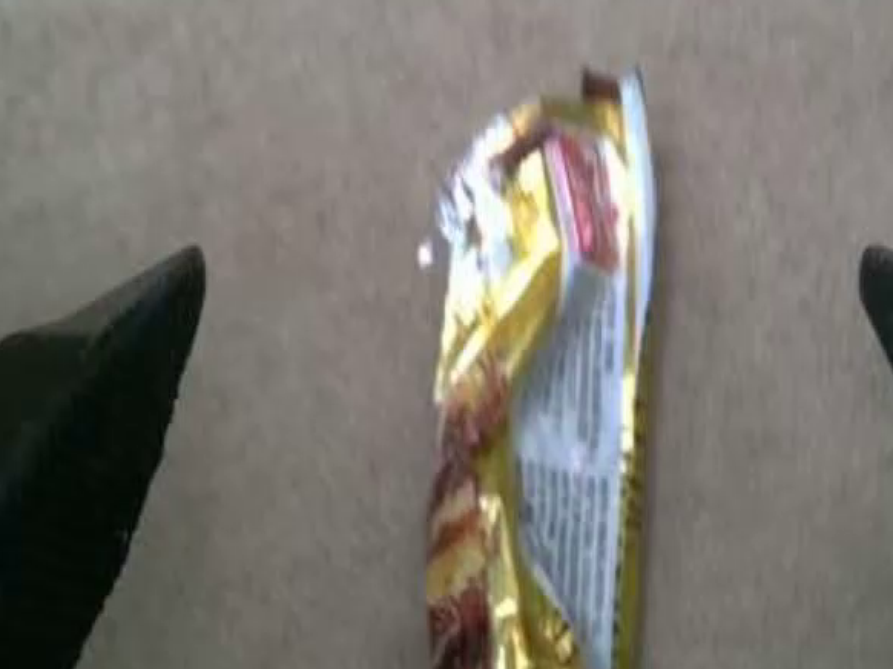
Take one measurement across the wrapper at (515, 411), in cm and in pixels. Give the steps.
Physical size ≈ 5.5 cm
Edge pixels: (436, 408), (643, 416)
Apparent size = sqrt((643 - 436)^2 + (416 - 408)^2) = 207 px
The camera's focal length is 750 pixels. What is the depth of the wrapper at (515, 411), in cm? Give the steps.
Distance = focal length * physical size / apparent size = 750 * 5.5 / 207 = 19.9 cm
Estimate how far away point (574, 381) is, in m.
0.20
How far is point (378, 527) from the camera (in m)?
0.21
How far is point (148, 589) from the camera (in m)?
0.20
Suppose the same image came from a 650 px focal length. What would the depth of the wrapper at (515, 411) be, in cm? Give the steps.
Distance = focal length * physical size / apparent size = 650 * 5.5 / 207 = 17.3 cm
